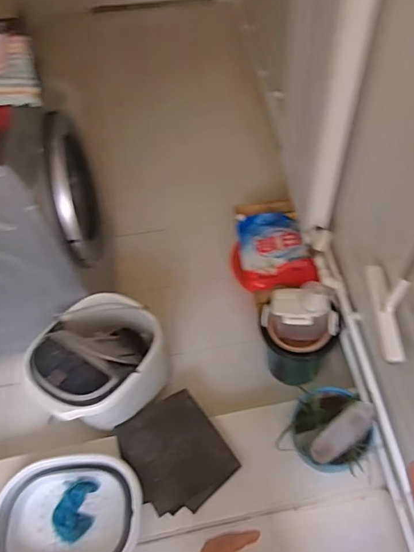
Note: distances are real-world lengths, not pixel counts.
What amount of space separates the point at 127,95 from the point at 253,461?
1876 millimetres

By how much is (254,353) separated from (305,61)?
0.942 meters

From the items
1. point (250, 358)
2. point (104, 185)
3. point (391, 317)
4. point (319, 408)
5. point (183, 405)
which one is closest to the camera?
point (391, 317)

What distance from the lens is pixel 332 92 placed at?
1.111 meters

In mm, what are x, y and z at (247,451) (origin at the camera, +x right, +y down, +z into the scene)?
(120, 509, 1295)

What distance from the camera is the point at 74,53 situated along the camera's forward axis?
7.968 ft

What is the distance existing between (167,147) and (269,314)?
1.389 meters

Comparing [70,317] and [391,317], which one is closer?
[391,317]

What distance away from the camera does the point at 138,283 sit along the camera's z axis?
100.48 inches

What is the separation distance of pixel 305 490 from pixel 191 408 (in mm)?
402

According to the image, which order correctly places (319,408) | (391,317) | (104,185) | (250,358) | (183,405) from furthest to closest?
(104,185) → (250,358) → (183,405) → (319,408) → (391,317)

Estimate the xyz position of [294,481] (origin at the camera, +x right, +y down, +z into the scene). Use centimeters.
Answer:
(25.1, 58.8, 125.6)

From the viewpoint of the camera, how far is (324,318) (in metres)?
1.279

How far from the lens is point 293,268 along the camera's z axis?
1.578m

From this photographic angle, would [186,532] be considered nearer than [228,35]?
Yes

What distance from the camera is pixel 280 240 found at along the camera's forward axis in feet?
5.389

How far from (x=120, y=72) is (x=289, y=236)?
1.404 m

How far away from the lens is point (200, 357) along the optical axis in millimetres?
1674

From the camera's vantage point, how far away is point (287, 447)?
1282mm

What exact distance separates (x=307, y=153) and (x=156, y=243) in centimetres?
138.4

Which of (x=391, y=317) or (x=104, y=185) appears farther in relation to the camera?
(x=104, y=185)

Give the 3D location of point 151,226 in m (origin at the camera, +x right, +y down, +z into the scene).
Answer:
(-0.287, -0.260, 2.547)

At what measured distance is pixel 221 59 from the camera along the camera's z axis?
2561 mm
